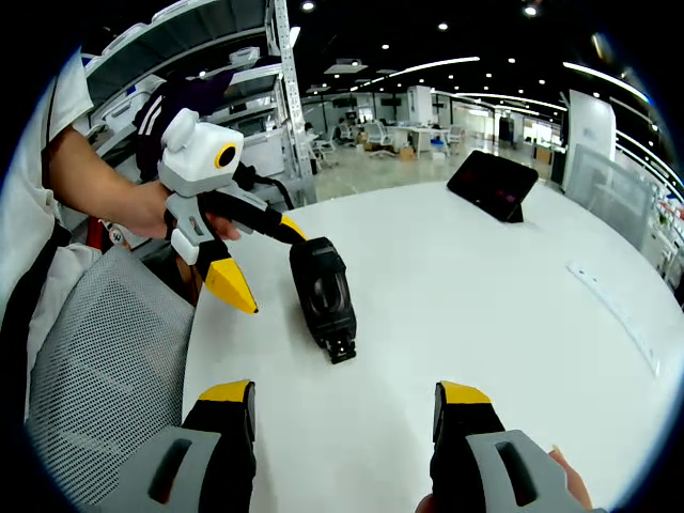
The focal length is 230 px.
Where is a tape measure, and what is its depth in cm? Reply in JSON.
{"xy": [325, 294], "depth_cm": 19.5}
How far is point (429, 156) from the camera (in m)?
3.715
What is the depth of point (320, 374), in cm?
19.1
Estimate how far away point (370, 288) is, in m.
0.278
